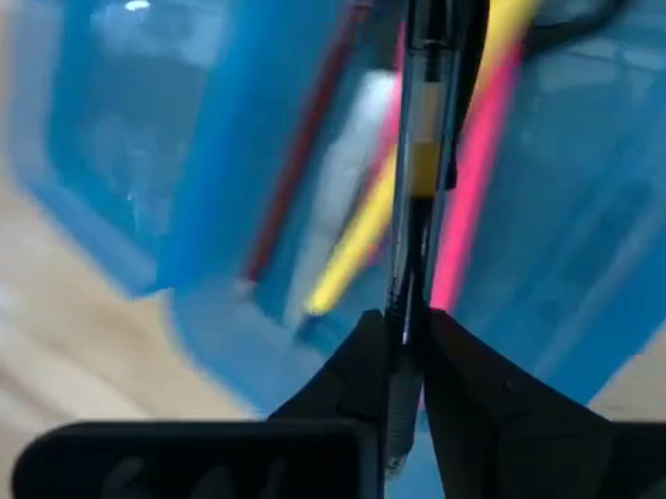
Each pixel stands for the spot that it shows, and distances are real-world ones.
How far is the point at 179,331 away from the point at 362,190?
134mm

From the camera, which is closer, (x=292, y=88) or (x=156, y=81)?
(x=292, y=88)

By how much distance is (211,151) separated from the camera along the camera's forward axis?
0.206 m

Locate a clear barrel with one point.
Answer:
(414, 165)

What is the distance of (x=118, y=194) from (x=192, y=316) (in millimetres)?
75

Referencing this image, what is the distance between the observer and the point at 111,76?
8.87 inches

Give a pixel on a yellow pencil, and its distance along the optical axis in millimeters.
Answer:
[371,221], 154 millimeters

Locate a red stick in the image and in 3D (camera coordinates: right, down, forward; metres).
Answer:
(308, 146), at (-0.009, -0.041, 0.181)

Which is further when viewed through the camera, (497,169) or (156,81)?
(156,81)

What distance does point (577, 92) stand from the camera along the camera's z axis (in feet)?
0.446

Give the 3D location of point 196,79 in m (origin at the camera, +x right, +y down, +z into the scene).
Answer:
(-0.060, -0.075, 0.202)

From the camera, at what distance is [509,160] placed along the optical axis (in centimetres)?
15.0

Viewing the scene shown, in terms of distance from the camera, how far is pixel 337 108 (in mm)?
172

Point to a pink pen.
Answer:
[476, 180]

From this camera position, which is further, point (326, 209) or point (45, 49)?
point (45, 49)

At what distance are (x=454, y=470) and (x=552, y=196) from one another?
105 millimetres

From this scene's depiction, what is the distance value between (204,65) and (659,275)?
0.192m

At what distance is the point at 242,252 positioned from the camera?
0.689ft

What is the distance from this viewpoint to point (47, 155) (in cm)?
25.2

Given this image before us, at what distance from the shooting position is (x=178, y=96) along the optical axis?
209 millimetres

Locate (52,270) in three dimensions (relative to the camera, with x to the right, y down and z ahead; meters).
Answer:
(-0.177, 0.014, 0.292)
